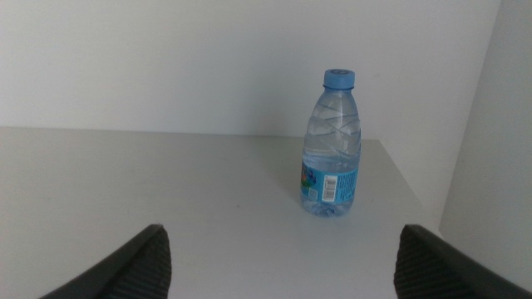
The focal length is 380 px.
**Question:** After a horizontal flip of this photo, the gripper would be on which side of the bottle near 331,149: right or left?
**Answer:** right

**Question:** If the gripper slid straight sideways into the bottle near 331,149, which side of the bottle near 331,149, as the camera sees it, would not take the hit, right or left?
**Answer:** right

